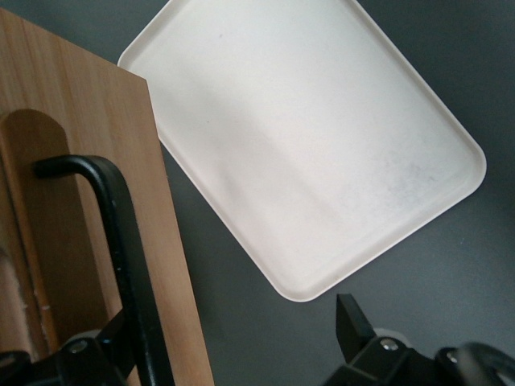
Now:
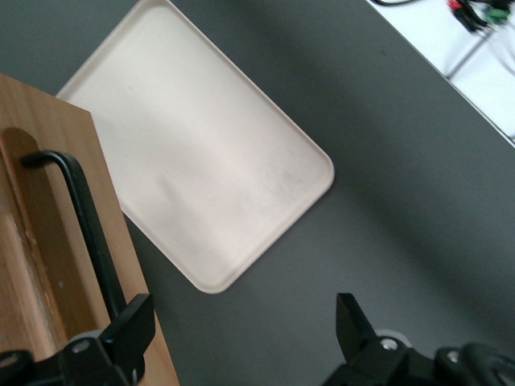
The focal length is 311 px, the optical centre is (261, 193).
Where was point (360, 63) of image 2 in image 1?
out of view
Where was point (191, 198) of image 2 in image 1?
[282, 183]
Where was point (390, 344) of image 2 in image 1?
on the gripper
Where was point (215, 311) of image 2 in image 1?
[296, 321]
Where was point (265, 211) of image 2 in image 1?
[378, 212]
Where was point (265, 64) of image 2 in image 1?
[406, 12]
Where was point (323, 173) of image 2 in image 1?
[467, 170]
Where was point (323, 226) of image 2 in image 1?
[455, 240]
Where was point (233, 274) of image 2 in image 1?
[326, 282]
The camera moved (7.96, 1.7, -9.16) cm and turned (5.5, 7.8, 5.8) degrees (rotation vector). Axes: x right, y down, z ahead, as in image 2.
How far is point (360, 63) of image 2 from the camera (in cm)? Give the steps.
Same point in image 1: out of view, so can't triangulate
Depth ≈ 43.2 cm
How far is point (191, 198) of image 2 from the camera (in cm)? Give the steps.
Same point in image 1: (282, 183)
Lens distortion: small
Corrected for the turn = (282, 183) rotated by (-5.5, -7.8, -5.8) degrees = (240, 213)
Shift in x = 240 − 191 = 49 px
Pixels from centre = 240 − 261 = -21 px
Depth = (focal length × move right − pixels from centre × move ahead) / shift = (311 × 7.96 − (-21) × (-9.16)) / 49 = (2475.56 − 192.36) / 49 = 2283.2 / 49 = 46.6 cm
